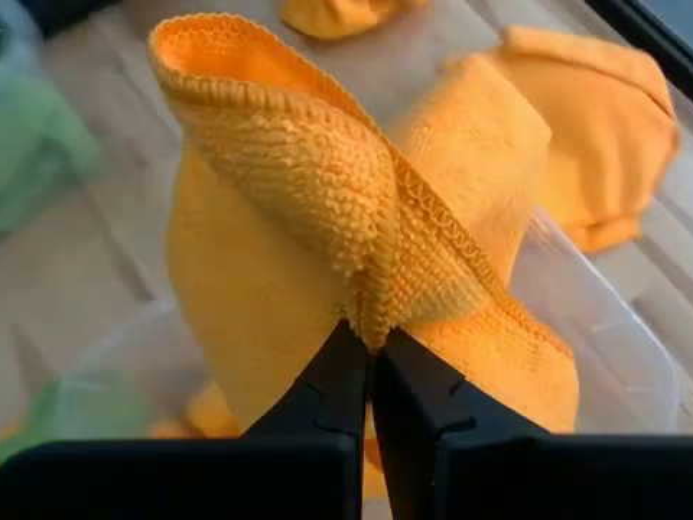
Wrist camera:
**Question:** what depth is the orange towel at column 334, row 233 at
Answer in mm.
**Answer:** 98 mm

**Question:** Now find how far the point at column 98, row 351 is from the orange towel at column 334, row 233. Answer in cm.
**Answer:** 33.8 cm

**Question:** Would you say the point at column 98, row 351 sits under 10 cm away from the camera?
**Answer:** No

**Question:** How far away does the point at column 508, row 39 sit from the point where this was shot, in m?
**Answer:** 0.391 m

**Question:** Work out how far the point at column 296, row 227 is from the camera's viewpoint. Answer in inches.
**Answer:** 4.0 in

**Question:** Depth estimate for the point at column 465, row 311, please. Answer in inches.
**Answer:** 4.6 in

